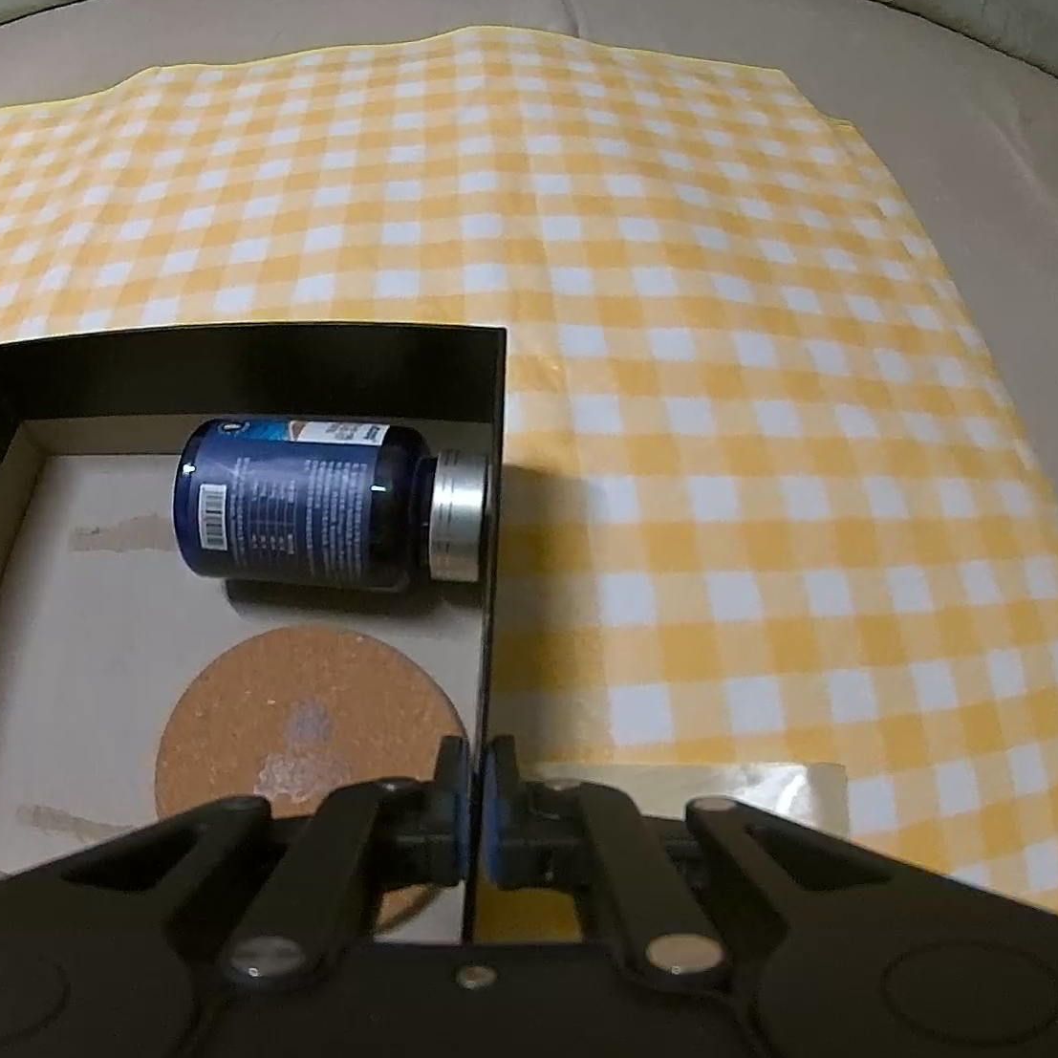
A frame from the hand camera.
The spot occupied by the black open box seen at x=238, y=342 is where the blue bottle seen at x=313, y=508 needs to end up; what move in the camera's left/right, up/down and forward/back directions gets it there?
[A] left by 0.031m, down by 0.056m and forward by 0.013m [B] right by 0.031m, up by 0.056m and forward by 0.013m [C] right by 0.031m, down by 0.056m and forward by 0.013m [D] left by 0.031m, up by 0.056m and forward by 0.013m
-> [D]
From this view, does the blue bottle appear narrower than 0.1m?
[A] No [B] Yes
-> [B]
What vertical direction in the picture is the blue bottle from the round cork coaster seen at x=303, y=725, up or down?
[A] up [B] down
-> [A]
